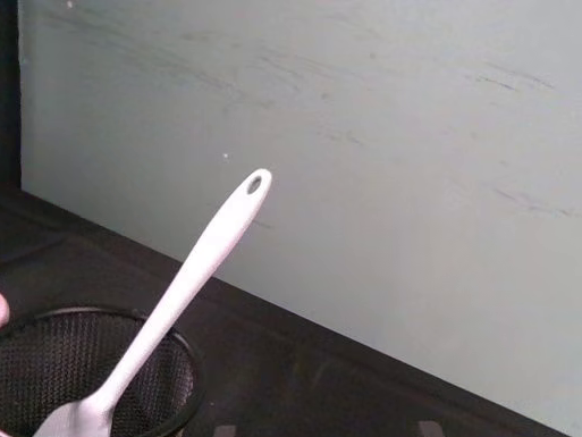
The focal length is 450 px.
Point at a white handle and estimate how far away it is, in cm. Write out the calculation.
Position in the image: (227, 226)
Endpoints: (98, 407), (267, 170)
Size in pixels = √((267 − 98)² + (407 − 170)²) = 291 px
Actual size ≈ 13.6 cm
Distance from the camera = focal length × actual size / size in pixels = 450 × 13.6 / 291 = 21.0 cm
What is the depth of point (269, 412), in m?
0.33
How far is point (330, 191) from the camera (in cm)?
71.5
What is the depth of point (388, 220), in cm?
70.6
